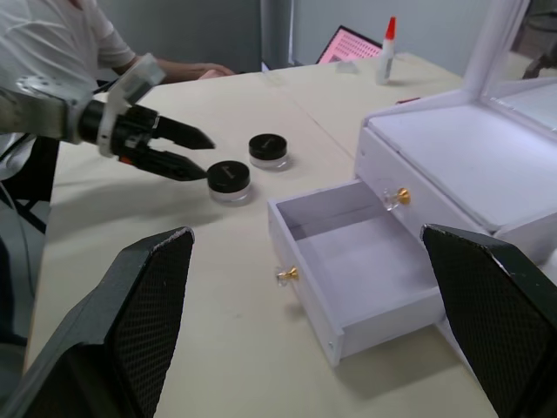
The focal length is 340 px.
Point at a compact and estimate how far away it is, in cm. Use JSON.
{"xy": [227, 176], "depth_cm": 42.0}
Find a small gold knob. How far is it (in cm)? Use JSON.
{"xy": [285, 276], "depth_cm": 28.8}
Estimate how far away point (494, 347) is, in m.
0.071
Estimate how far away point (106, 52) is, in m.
1.002
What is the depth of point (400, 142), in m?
0.283
